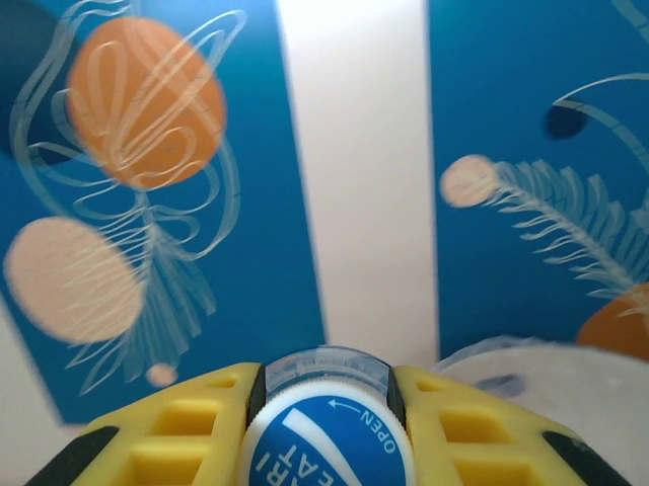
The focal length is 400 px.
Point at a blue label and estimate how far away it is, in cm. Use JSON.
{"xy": [328, 440], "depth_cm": 7.0}
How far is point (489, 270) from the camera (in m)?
0.408
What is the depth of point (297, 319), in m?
0.459
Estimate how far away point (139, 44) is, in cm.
36.7
